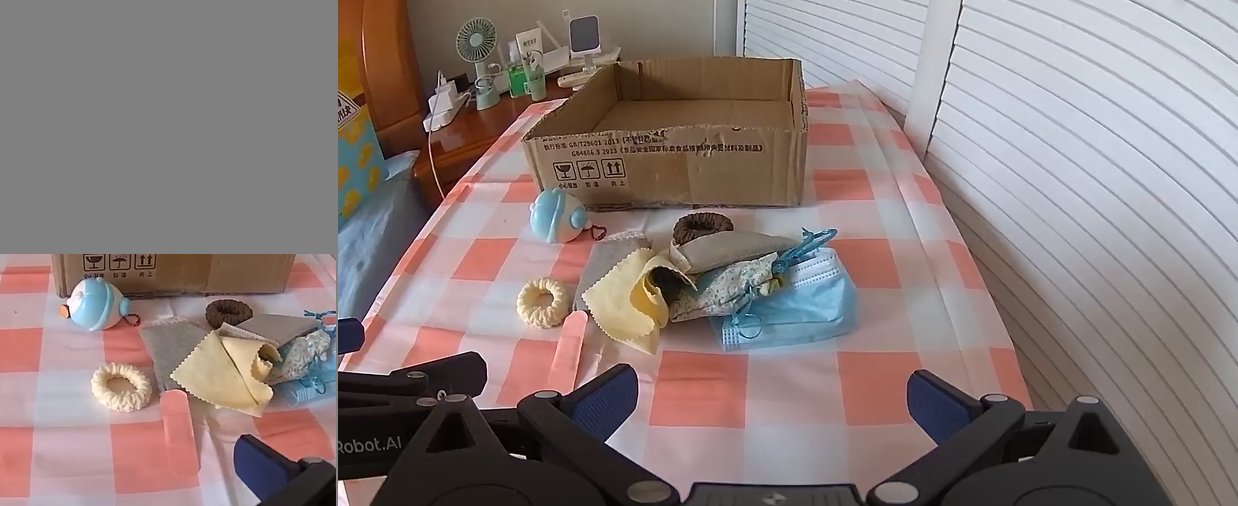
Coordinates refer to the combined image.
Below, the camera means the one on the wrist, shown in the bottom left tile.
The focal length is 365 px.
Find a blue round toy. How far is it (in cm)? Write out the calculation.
Pixel: (94, 305)
Edges: (75, 286), (114, 324)
Size in pixels = √((114 − 75)² + (324 − 286)²) = 54 px
Actual size ≈ 4.8 cm
Depth = focal length × actual size / size in pixels = 365 × 4.8 / 54 = 32.4 cm
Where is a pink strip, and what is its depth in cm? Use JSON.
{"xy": [177, 431], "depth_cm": 25.6}
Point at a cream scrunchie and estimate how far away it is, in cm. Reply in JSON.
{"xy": [122, 387], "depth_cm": 28.5}
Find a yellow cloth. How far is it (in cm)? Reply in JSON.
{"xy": [223, 377], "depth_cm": 26.9}
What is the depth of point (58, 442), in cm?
25.1
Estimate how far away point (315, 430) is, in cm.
25.4
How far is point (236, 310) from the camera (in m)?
0.350
